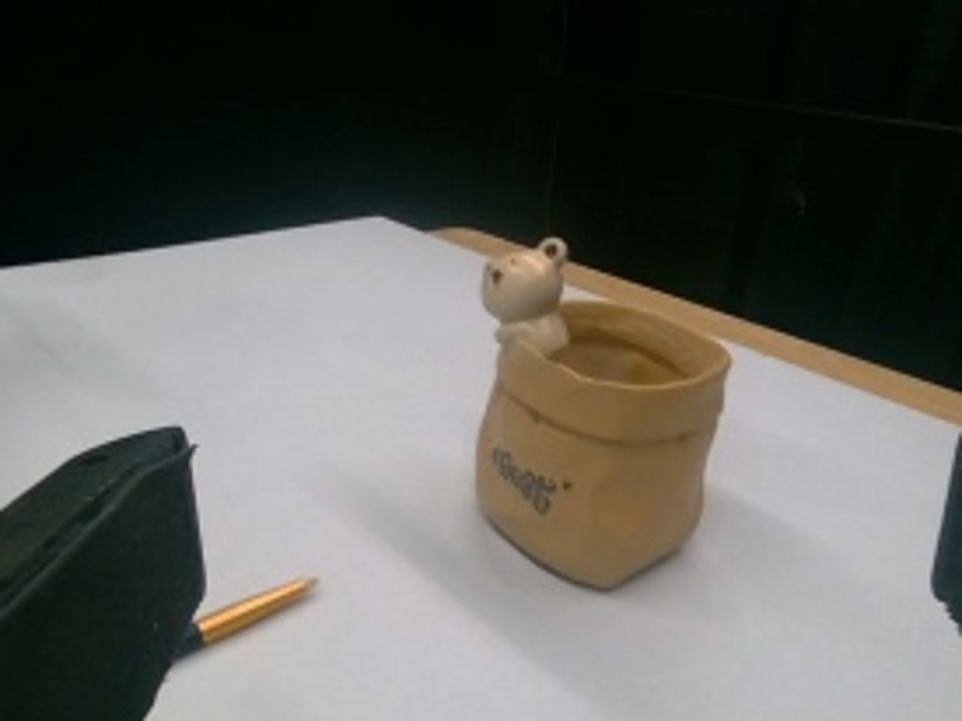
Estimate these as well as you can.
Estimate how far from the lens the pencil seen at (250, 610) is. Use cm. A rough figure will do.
23 cm
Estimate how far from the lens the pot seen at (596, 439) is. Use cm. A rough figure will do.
23 cm
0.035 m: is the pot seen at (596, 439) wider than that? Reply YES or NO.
YES
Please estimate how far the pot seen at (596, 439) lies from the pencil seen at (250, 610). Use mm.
118 mm
